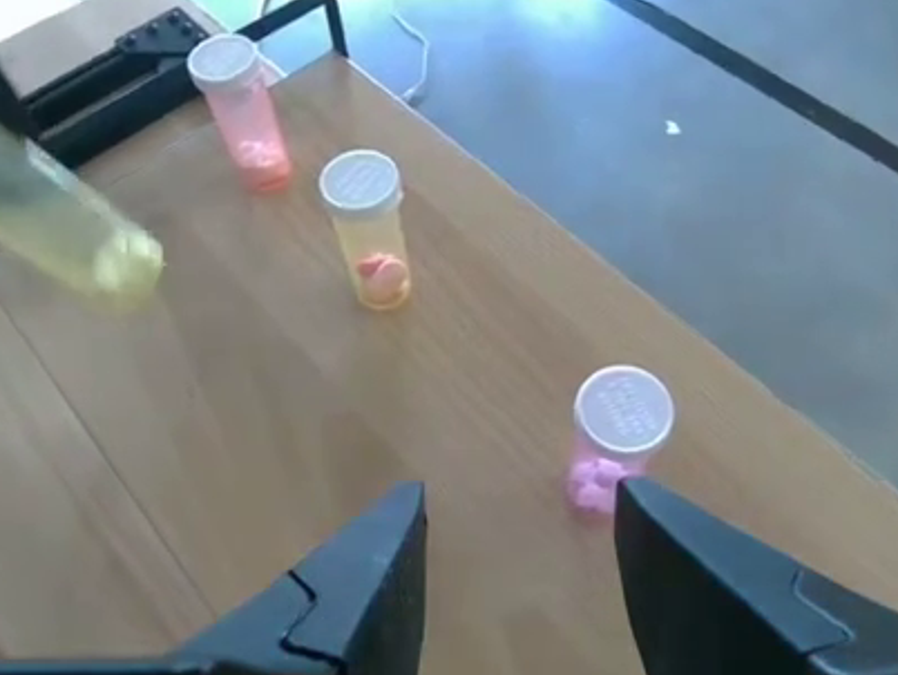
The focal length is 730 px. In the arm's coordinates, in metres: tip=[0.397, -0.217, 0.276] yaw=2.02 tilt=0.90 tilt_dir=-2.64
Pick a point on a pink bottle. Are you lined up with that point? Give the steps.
Pink bottle: pixel (242, 110)
Where the gripper would land, going straight down: (530, 669)
Offset right in the picture ~ -0.107 m
Offset up in the picture ~ 0.202 m
Picture right, in the arm's axes = (cos(yaw), sin(yaw)) = (cos(2.02), sin(2.02)) = (-0.434, 0.901)
Picture up, in the arm's axes = (-sin(yaw), cos(yaw)) = (-0.901, -0.434)
Move = offset right * picture right + offset up * picture up = -0.107 * (-0.434, 0.901) + 0.202 * (-0.901, -0.434) = (-0.136, -0.184) m
Target = tip + move = (0.397, -0.217) + (-0.136, -0.184) = (0.261, -0.401) m
Length of the move = sqrt((-0.136)**2 + (-0.184)**2) = 0.229 m
Lined up (within 0.02 m)? 0.229 >= 0.02, so no
